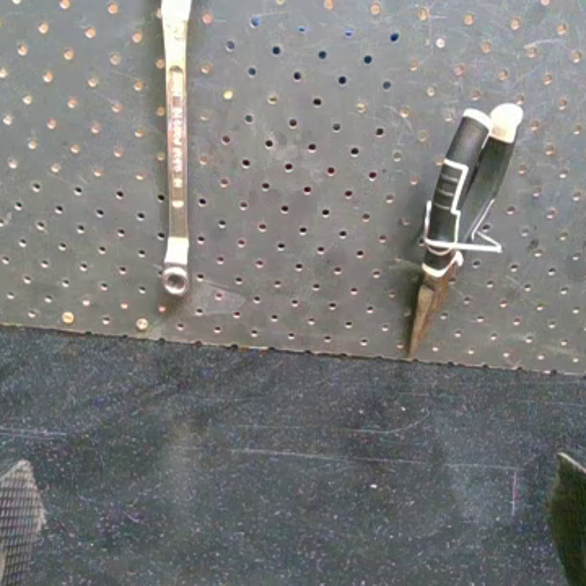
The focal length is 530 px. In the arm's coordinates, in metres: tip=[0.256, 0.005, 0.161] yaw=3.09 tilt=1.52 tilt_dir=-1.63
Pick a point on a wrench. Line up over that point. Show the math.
Wrench: at (173, 147)
Going straight down, the gripper lands: below the image
Error right in the image ~ -0.071 m
Error up in the image ~ 0.248 m
Image right, in the arm's axes = (cos(yaw), sin(yaw)) = (cos(3.09), sin(3.09)) = (-0.999, 0.052)
Image up, in the arm's axes = (-sin(yaw), cos(yaw)) = (-0.052, -0.999)
Move = error right * image right + error up * image up = -0.071 * (-0.999, 0.052) + 0.248 * (-0.052, -0.999) = (0.058, -0.251) m
New position = tip + move = (0.256, 0.005) + (0.058, -0.251) = (0.314, -0.246) m
Distance to move = sqrt(0.058**2 + (-0.251)**2) = 0.258 m
Lined up before the move (within 0.02 m)? 0.258 >= 0.02, so no
